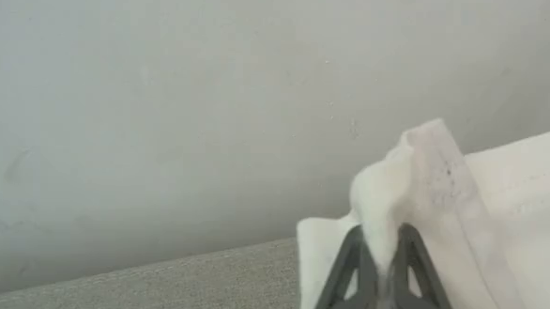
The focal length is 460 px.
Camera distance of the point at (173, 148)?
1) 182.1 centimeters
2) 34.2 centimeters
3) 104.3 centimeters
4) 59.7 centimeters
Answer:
2
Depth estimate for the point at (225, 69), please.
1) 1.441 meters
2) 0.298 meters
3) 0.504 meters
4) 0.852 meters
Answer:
2
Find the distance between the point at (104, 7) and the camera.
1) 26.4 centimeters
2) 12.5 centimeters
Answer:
1
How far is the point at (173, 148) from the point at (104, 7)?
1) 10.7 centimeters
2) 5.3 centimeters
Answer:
1
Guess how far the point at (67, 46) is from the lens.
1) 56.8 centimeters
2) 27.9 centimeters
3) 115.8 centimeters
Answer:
2
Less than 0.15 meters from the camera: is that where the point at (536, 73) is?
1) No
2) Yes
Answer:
1
